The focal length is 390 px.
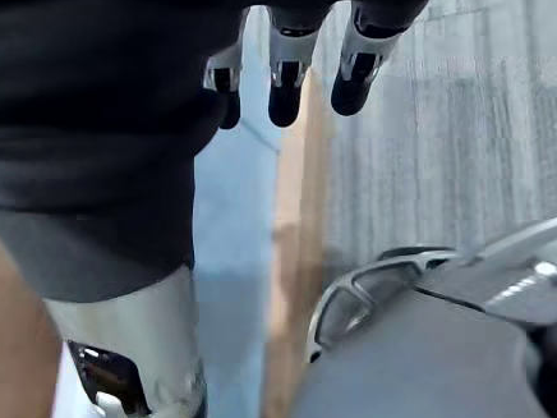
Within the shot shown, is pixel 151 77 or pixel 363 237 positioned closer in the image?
pixel 151 77

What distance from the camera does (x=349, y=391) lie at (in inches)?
3.58

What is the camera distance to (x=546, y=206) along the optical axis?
0.570 m

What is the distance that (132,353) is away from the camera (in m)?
0.072

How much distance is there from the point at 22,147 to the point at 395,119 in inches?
25.19

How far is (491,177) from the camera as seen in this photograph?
592 millimetres

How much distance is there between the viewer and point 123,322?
0.224 ft

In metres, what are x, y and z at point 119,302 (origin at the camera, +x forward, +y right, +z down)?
(0.066, -0.028, 0.017)

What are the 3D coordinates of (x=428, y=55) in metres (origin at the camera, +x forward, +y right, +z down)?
(0.647, 0.232, -0.241)

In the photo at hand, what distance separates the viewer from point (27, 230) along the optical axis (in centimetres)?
5.2

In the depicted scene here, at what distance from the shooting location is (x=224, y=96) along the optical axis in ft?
0.226

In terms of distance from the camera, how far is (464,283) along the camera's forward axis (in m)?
0.120

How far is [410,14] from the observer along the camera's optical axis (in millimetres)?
117

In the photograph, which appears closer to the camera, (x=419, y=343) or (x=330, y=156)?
(x=419, y=343)

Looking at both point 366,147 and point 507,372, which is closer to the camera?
point 507,372

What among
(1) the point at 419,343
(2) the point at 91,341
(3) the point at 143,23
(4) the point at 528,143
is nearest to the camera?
(3) the point at 143,23

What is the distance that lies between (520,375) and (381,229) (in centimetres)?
53.5

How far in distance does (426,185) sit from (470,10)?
0.943 feet

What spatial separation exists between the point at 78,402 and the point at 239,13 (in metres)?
0.130

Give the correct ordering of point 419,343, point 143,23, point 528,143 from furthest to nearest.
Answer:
point 528,143 > point 419,343 > point 143,23

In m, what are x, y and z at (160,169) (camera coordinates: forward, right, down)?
(0.059, -0.018, -0.006)

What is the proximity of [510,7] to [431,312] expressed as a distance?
0.699m

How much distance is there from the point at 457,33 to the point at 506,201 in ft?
0.889
